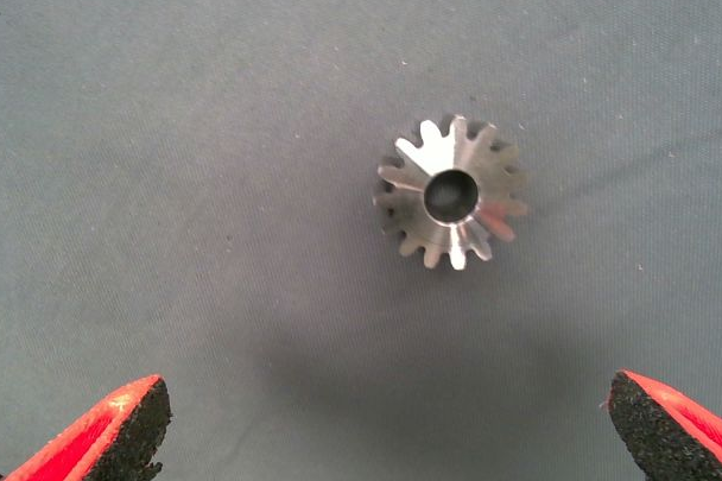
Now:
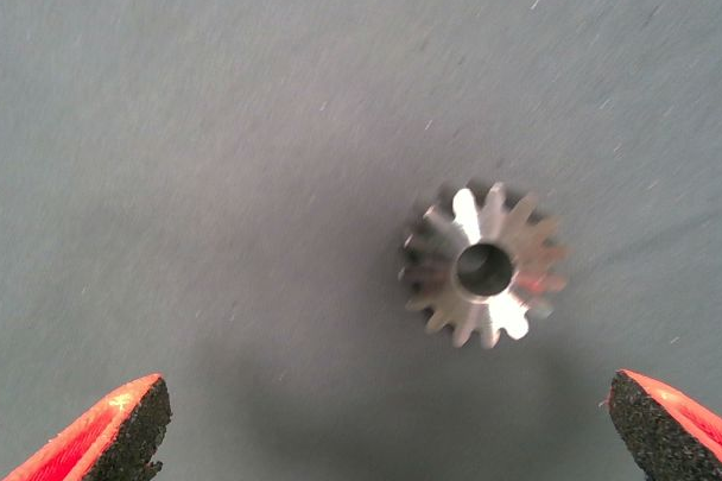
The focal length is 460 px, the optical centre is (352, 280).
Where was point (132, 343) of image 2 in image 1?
[139, 276]
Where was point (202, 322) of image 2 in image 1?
[201, 255]
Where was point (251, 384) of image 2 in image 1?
[247, 312]
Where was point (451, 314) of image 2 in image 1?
[422, 236]
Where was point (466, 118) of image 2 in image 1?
[439, 54]
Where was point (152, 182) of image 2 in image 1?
[150, 123]
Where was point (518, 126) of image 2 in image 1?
[489, 61]
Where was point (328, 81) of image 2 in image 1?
[308, 21]
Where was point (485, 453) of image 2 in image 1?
[463, 374]
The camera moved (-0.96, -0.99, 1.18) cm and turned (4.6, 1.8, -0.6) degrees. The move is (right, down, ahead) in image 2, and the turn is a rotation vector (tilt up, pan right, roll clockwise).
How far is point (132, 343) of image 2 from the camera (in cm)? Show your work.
In image 1: (139, 276)
Lens distortion: small
Corrected for the turn = (139, 276) rotated by (-4.6, -1.8, 0.6) degrees = (121, 311)
Parallax in y = 311 - 343 = -32 px
Pixels from centre = 311 - 280 = 31 px
Depth = (focal length × move down - pixels from centre × move ahead) / parallax = (460 × (-0.99) - 31 × 1.18) / (-32) = (-455.4 - 36.58) / (-32) = -491.98 / (-32) = 15.4 cm
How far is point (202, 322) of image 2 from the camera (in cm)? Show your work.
In image 1: (201, 255)
Lens distortion: small
Corrected for the turn = (201, 255) rotated by (-4.6, -1.8, 0.6) degrees = (185, 290)
Parallax in y = 290 - 322 = -32 px
Pixels from centre = 290 - 280 = 10 px
Depth = (focal length × move down - pixels from centre × move ahead) / parallax = (460 × (-0.99) - 10 × 1.18) / (-32) = (-455.4 - 11.8) / (-32) = -467.2 / (-32) = 14.6 cm
